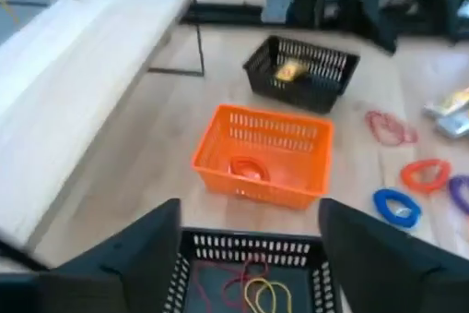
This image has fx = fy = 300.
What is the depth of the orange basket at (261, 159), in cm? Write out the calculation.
Actual span ≈ 11.5 cm
Edges: (256, 199), (269, 112)
Span in the image = sqrt((269 - 256)^2 + (199 - 112)^2) = 88 px
Depth = focal length * actual span / span in the image = 300 * 11.5 / 88 = 39.2 cm
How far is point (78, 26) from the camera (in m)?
0.384
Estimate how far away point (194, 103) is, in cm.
49.9
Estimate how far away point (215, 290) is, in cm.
30.8
